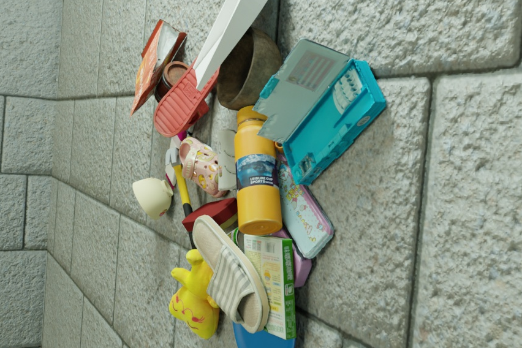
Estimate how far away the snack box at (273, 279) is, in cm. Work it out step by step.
Opposite edges: (268, 236), (272, 334)
Real span across the line of sight ≈ 17.4 cm
Apparent span = √((272 - 268)² + (334 - 236)²) = 98 px
Focal length ≈ 560 px
Depth = focal length × real span / apparent span = 560 × 17.4 / 98 = 99.4 cm
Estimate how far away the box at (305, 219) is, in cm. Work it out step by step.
Opposite edges: (280, 151), (303, 284)
Real span across the line of sight ≈ 24.2 cm
Apparent span = √((303 - 280)² + (284 - 151)²) = 135 px
Depth = focal length × real span / apparent span = 560 × 24.2 / 135 = 100.4 cm
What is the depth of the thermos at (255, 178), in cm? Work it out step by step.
Opposite edges: (252, 106), (261, 235)
Real span across the line of sight ≈ 23.6 cm
Apparent span = √((261 - 252)² + (235 - 106)²) = 129 px
Depth = focal length × real span / apparent span = 560 × 23.6 / 129 = 102.4 cm
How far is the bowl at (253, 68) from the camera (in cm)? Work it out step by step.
Opposite edges: (269, 37), (223, 106)
Real span across the line of sight ≈ 16.1 cm
Apparent span = √((269 - 223)² + (106 - 37)²) = 83 px
Depth = focal length × real span / apparent span = 560 × 16.1 / 83 = 108.6 cm
